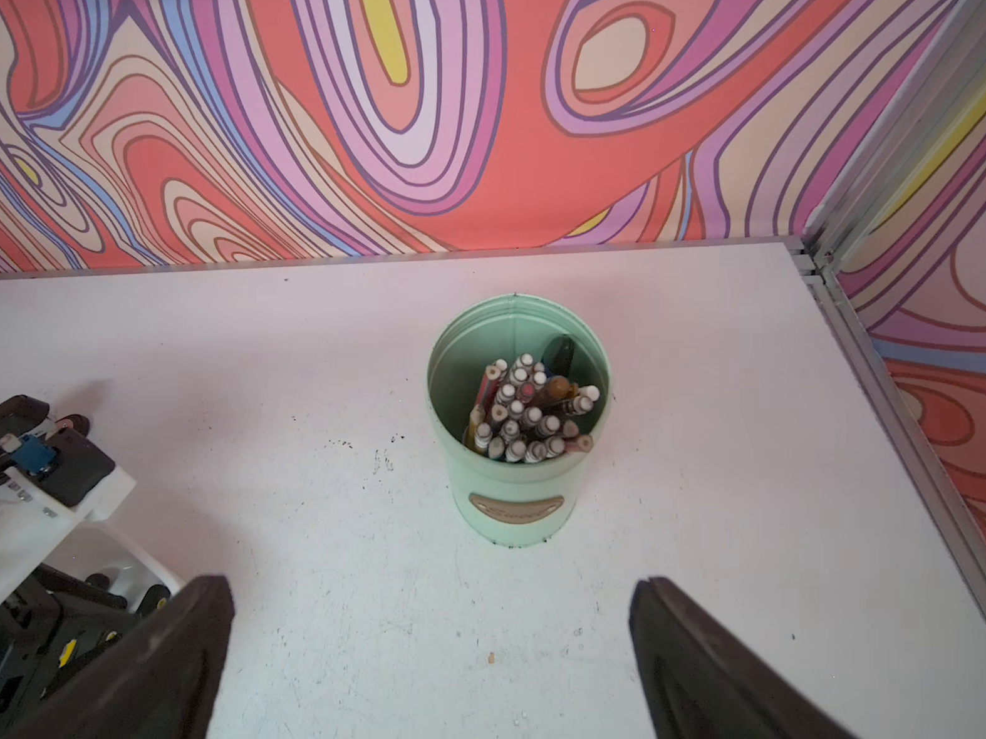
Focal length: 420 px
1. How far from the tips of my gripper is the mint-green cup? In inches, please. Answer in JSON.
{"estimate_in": 6.8}
